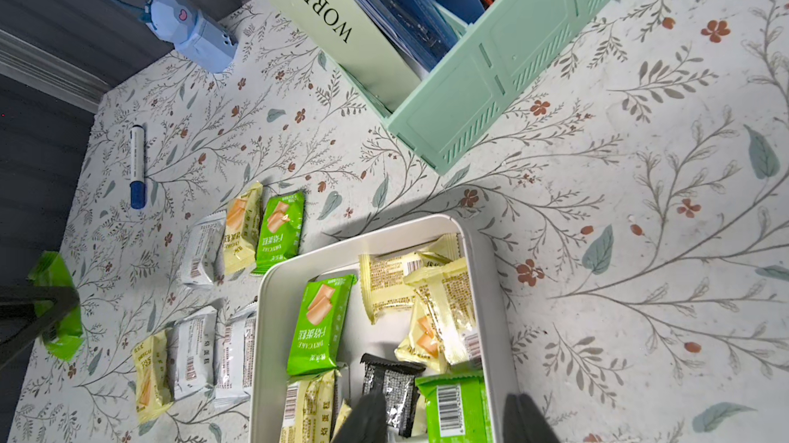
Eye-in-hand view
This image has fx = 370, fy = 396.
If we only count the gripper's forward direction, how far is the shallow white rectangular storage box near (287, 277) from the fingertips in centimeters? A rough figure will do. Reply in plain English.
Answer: The shallow white rectangular storage box is 19cm ahead.
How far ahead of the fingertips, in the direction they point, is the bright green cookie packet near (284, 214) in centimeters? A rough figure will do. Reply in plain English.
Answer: About 27cm.
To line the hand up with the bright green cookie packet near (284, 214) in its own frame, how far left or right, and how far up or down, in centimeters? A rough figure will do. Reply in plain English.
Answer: The gripper should go 17cm left and 9cm down.
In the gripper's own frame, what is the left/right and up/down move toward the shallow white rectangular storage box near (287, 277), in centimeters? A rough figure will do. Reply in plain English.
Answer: Move 14cm left and 11cm down.
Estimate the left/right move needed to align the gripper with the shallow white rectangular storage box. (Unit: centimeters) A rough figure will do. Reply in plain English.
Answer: That's 14cm left.
